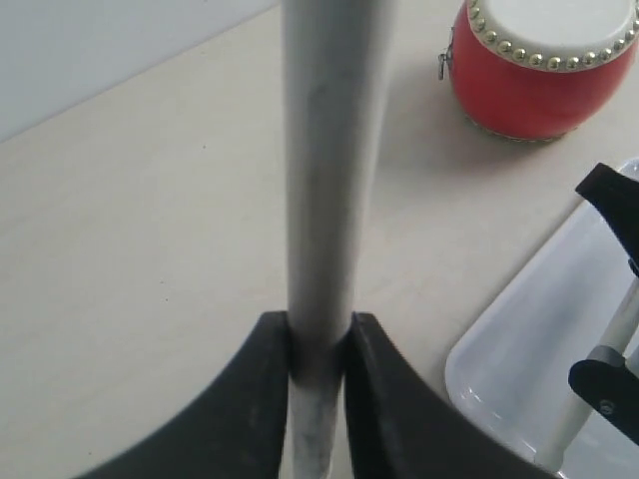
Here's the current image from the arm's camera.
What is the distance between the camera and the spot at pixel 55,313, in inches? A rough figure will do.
~16 in
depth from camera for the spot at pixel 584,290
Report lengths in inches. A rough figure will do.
~15 in
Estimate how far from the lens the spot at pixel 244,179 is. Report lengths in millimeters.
~450 mm
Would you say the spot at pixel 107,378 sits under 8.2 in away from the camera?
No
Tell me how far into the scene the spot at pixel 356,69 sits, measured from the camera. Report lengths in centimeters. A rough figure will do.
~6 cm
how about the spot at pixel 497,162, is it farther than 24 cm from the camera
Yes
